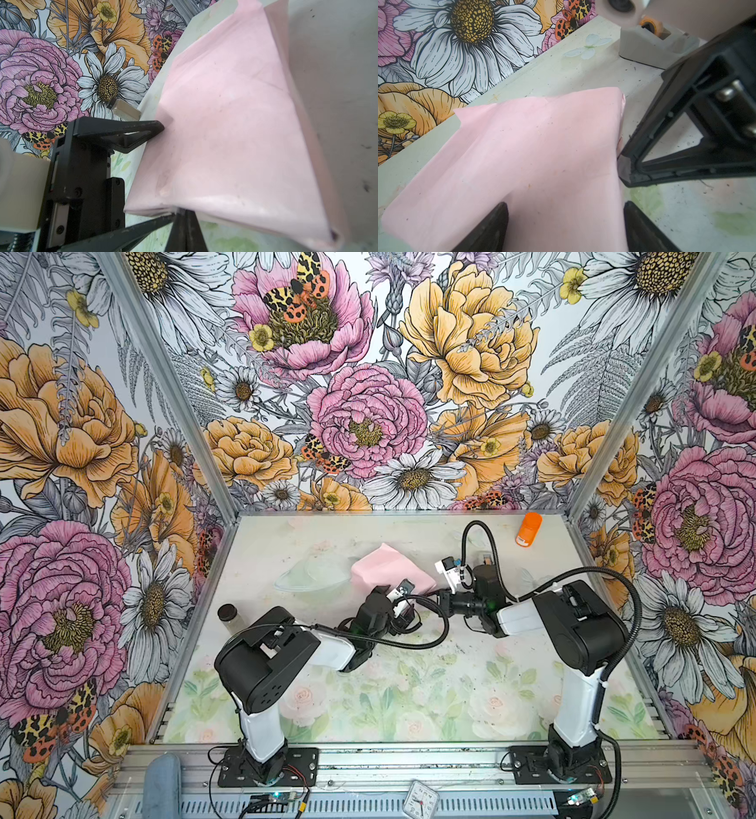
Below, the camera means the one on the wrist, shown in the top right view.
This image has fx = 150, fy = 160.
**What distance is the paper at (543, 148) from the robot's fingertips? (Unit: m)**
0.047 m.

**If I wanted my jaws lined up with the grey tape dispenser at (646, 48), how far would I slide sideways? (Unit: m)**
Right by 0.134 m.

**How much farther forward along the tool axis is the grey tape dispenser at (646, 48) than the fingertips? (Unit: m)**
0.208 m.

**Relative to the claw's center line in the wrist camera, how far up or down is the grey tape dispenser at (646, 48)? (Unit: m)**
Up by 0.087 m.

